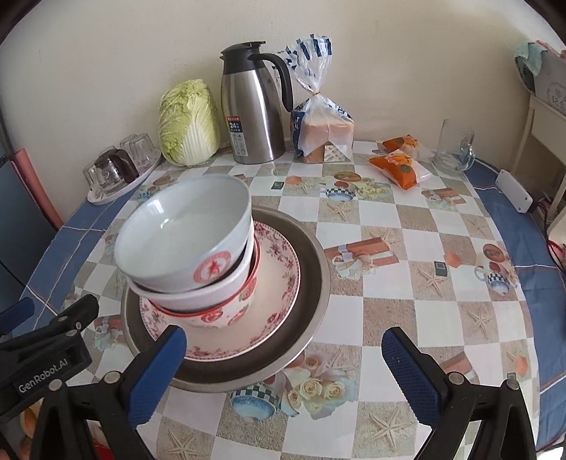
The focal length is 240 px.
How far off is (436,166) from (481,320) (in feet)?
1.269

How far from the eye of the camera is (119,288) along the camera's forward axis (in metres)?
0.307

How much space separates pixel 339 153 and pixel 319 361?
0.398 meters

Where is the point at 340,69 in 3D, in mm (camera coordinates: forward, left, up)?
(458, -136, 390)

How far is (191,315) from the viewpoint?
6.35 inches

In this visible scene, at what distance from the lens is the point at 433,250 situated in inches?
11.74

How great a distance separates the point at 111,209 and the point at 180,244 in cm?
47.4

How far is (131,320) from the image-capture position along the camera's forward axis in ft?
0.659

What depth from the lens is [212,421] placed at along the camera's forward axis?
17.1 cm

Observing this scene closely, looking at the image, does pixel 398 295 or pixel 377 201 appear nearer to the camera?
pixel 398 295

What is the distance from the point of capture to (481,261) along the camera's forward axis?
0.271 m

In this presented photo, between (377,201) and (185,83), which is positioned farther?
(185,83)

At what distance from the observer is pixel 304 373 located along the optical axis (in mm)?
208

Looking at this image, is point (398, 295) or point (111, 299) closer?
point (398, 295)

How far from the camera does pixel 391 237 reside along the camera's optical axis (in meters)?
0.325

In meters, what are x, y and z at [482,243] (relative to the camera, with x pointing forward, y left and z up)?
(0.295, -0.339, -0.010)

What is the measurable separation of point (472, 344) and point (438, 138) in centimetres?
53.8

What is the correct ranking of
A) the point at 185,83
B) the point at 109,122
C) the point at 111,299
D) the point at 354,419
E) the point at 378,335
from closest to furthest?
the point at 354,419 < the point at 378,335 < the point at 111,299 < the point at 185,83 < the point at 109,122

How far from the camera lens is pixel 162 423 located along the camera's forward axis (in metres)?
0.165

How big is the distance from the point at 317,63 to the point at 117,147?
0.750 metres

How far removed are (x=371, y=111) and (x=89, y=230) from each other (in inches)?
29.90

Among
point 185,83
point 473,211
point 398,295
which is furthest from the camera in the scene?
point 185,83

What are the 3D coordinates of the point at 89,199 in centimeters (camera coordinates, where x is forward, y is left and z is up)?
(53.9, 58.9, 11.7)
